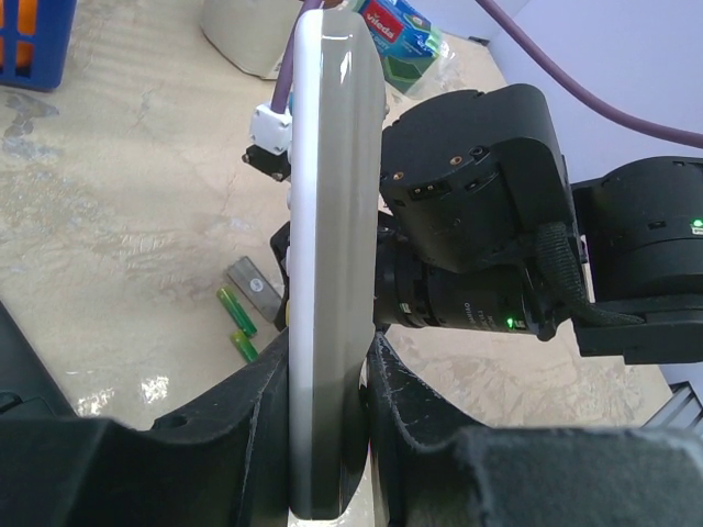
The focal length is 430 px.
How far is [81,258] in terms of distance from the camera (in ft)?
0.951

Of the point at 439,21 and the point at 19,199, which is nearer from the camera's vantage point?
the point at 19,199

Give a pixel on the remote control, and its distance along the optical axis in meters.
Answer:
(324, 242), 0.098 meters

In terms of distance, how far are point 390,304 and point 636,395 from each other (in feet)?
1.817

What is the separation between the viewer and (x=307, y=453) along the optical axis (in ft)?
0.334

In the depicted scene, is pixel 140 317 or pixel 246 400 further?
pixel 140 317

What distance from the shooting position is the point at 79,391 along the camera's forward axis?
259 millimetres

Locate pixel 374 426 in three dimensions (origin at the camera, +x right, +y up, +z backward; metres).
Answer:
(0.003, -0.034, -0.090)

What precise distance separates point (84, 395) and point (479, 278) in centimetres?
24.3

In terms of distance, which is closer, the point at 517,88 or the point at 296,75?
the point at 296,75

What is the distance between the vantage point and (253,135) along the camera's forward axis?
219 mm

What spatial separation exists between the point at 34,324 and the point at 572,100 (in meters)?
0.845

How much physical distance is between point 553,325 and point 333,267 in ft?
0.455

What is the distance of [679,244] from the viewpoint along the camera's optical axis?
161 mm

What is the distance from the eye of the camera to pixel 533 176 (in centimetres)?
15.1

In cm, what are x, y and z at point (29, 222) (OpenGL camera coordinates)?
(-21.9, 3.0, -28.1)

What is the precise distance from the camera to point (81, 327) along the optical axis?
0.896 feet

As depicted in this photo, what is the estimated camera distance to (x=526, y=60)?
830mm
